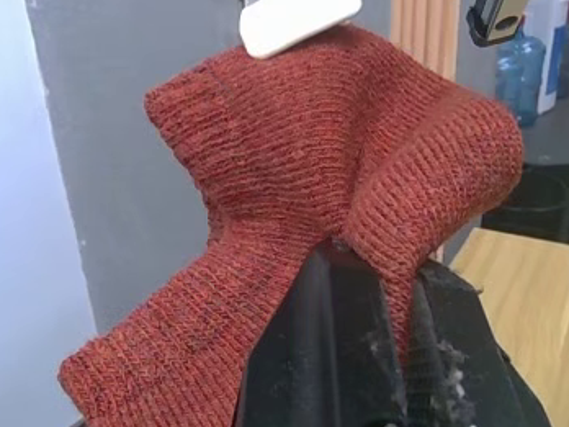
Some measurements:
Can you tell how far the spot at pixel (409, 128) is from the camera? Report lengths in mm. 110
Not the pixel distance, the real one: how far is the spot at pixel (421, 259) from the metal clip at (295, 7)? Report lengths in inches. 2.3
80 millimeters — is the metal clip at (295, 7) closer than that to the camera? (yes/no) no
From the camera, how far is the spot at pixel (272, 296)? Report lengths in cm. 10.6
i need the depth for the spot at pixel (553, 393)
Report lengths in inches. 16.6
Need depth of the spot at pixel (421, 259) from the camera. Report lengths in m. 0.090
